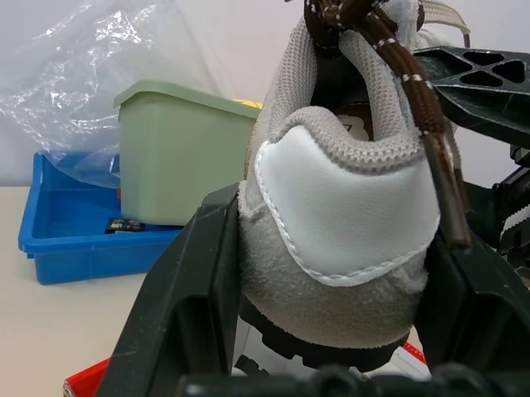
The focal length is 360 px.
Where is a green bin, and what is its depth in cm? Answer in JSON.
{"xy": [181, 154], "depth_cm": 40.5}
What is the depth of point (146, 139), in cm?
38.9
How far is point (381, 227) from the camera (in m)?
0.065
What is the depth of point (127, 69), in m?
0.511
